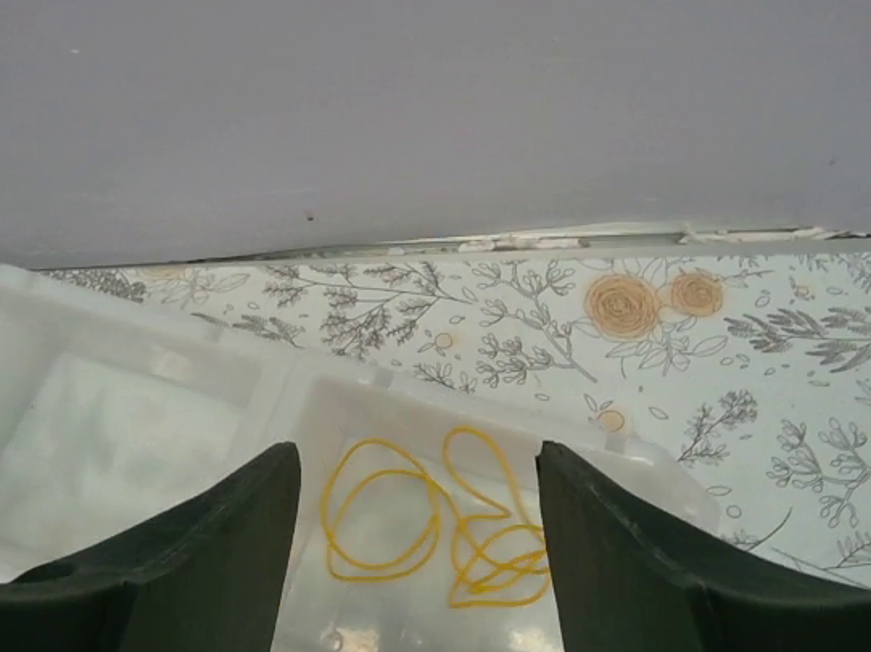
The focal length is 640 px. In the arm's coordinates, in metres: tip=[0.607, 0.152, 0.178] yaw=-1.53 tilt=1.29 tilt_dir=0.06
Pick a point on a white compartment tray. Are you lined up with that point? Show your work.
White compartment tray: at (92, 409)
Going straight down, the gripper lands at: (444, 556)
Gap right in the picture ≈ -0.181 m
Gap up in the picture ≈ 0.074 m
Picture right, in the arm's axes = (cos(yaw), sin(yaw)) = (cos(-1.53), sin(-1.53)) = (0.041, -0.999)
Picture up, in the arm's axes = (-sin(yaw), cos(yaw)) = (0.999, 0.041)
Move = gap right × picture right + gap up × picture up = -0.181 × (0.041, -0.999) + 0.074 × (0.999, 0.041) = (0.067, 0.184) m
Goal = tip + move = (0.607, 0.152) + (0.067, 0.184) = (0.674, 0.336) m
Distance to move = √(0.067² + 0.184²) = 0.196 m
Lined up (within 0.02 m)? 0.196 ≥ 0.02, so no
